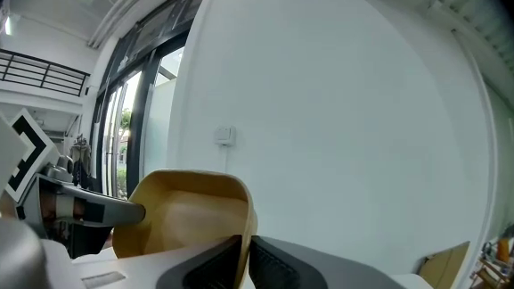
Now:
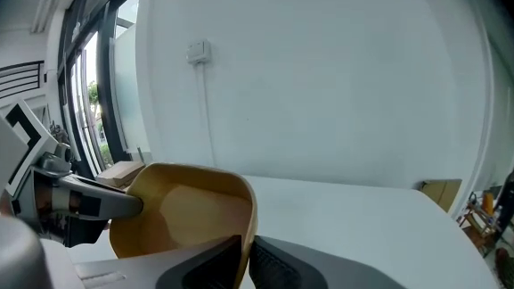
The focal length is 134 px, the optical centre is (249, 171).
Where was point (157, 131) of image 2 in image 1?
hidden
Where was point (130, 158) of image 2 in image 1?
hidden
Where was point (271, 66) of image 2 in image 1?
[285, 159]
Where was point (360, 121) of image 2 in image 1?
[362, 211]
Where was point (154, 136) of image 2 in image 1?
hidden
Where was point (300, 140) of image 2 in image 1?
[305, 227]
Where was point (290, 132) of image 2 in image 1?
[296, 219]
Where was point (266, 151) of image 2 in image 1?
[273, 232]
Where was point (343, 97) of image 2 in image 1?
[347, 190]
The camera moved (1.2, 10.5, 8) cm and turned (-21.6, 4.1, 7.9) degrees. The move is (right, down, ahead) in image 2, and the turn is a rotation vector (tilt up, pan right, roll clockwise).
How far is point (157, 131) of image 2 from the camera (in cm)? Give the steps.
Same point in image 1: hidden, so can't triangulate
Depth: about 56.6 cm
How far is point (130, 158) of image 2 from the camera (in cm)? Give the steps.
Same point in image 1: hidden, so can't triangulate
Depth: about 116.4 cm
